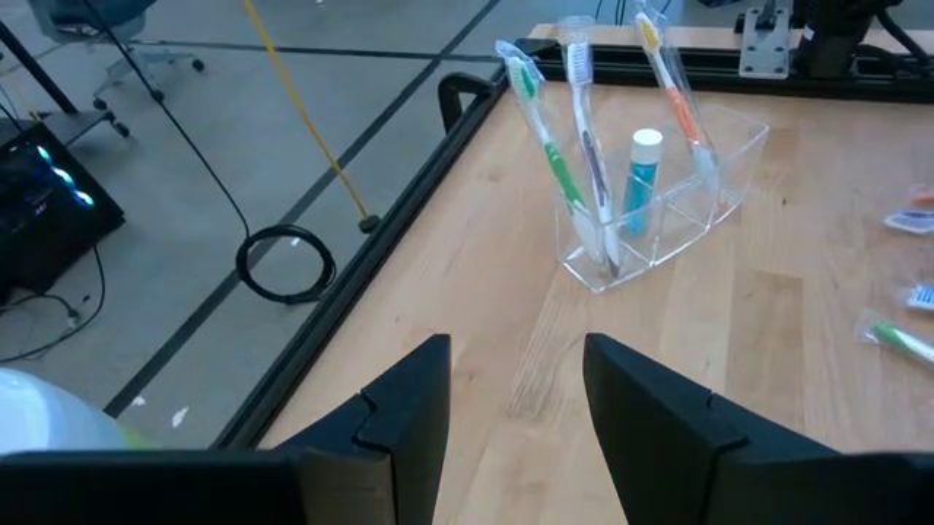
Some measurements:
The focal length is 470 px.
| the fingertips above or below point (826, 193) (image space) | below |
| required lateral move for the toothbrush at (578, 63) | right |
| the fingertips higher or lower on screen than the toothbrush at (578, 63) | lower |
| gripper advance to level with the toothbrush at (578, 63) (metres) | 0.263 |
